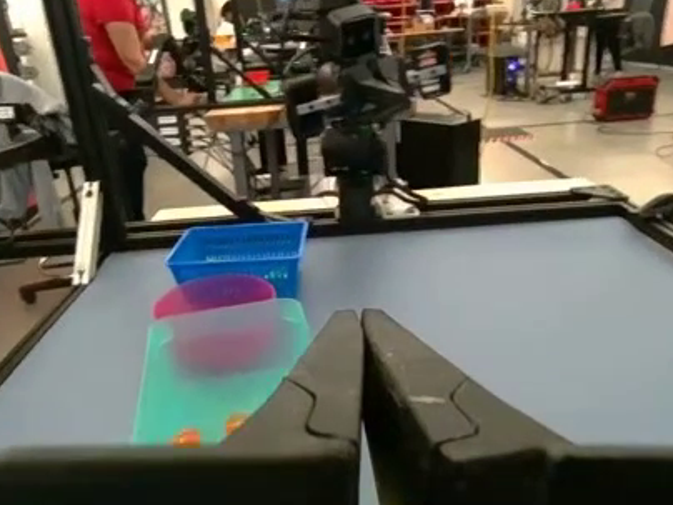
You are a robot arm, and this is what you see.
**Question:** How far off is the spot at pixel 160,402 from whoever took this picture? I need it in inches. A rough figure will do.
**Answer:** 15

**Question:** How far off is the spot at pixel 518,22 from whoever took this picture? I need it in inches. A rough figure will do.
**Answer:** 189

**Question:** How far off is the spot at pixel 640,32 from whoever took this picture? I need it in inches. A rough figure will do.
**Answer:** 185

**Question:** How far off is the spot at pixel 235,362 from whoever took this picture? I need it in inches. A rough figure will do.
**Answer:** 19

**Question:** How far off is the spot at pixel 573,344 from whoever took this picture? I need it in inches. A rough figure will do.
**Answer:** 19

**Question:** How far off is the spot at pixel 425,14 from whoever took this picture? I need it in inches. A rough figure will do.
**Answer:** 183

